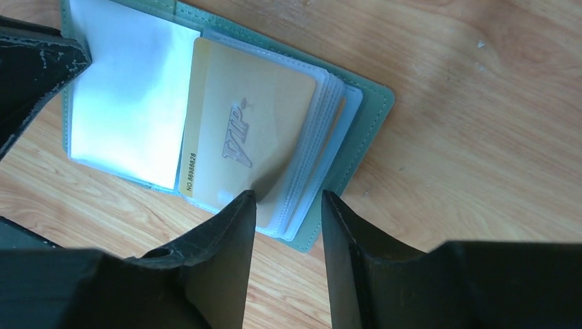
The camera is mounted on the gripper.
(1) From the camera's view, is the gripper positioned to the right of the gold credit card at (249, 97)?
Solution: yes
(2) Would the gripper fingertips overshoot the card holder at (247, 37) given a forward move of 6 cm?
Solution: yes
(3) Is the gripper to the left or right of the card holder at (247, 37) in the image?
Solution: right
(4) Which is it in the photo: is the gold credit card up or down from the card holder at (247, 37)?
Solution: down
